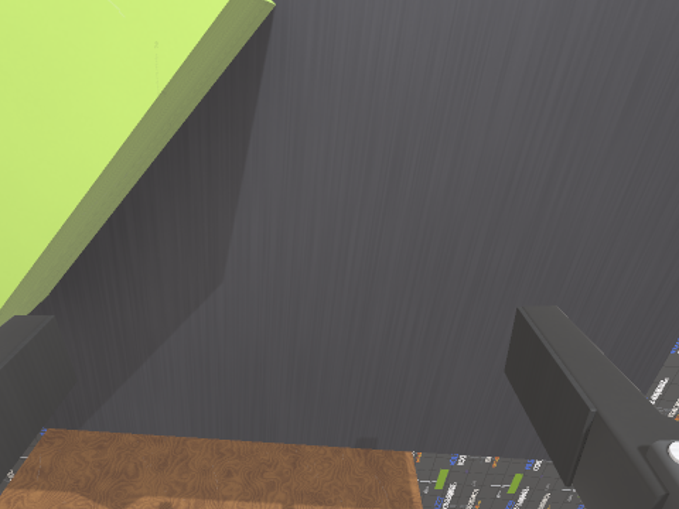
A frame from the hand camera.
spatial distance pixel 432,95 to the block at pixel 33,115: 0.115 m
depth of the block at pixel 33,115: 0.095 m
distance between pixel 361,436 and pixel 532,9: 0.193 m
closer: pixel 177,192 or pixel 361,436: pixel 177,192
